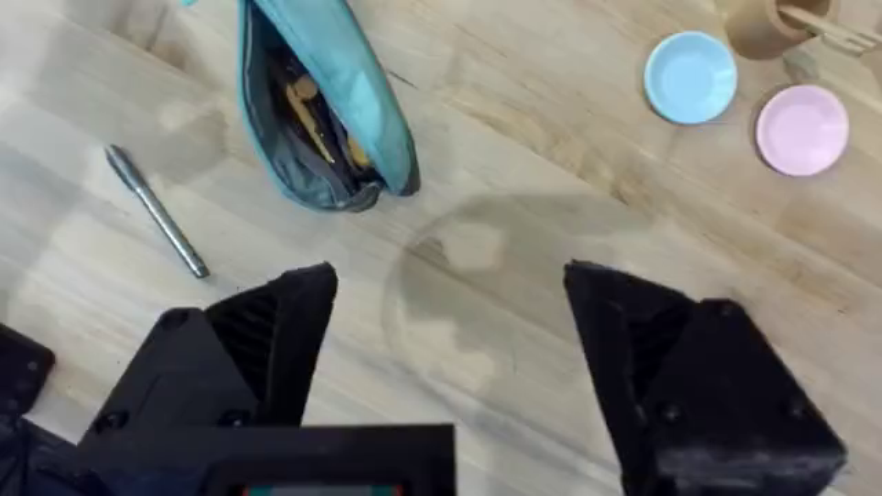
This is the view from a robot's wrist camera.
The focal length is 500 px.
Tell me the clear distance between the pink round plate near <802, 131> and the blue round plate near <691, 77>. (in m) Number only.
0.032
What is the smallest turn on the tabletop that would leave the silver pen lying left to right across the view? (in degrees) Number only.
55
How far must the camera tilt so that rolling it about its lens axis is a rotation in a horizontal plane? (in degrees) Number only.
5
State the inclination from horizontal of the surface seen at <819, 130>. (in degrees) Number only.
7
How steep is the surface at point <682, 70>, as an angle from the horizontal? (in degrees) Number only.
1
